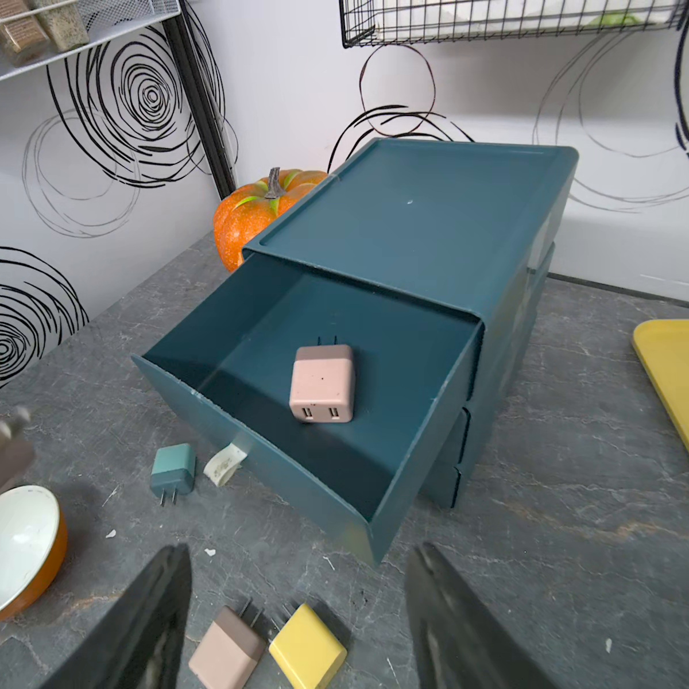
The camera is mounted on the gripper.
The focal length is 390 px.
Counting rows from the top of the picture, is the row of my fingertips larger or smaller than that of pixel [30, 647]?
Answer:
Smaller.
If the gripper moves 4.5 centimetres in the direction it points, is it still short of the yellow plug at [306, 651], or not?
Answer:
Yep.
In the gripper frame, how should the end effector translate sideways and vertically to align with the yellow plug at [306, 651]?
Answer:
6 millimetres right, 229 millimetres down.
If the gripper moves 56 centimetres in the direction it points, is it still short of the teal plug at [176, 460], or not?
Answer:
Nope.
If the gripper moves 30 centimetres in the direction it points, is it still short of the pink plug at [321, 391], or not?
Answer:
Nope.
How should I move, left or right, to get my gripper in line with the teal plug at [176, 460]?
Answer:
Left.
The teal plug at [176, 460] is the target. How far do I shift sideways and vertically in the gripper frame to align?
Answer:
135 millimetres left, 210 millimetres down.
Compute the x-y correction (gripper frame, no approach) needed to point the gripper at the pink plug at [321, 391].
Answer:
14 millimetres right, 50 millimetres down.
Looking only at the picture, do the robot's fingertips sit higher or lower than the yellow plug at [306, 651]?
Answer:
Higher.
